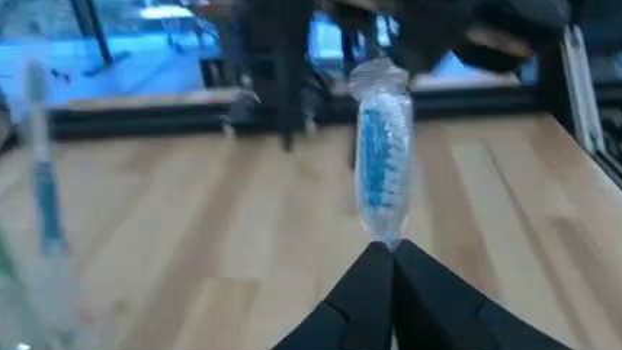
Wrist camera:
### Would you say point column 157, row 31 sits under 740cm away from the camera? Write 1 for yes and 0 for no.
1

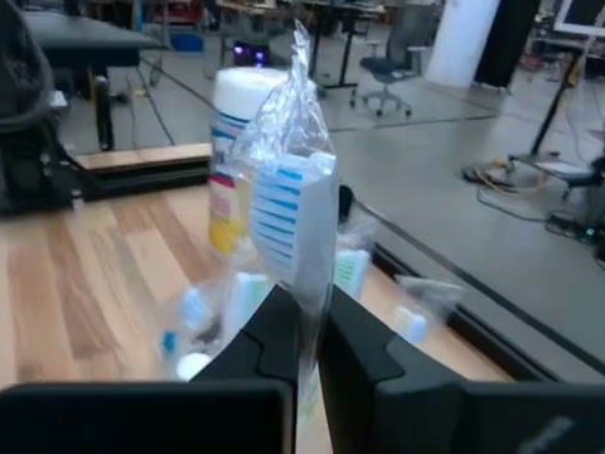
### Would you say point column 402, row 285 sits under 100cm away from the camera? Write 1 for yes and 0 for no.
1

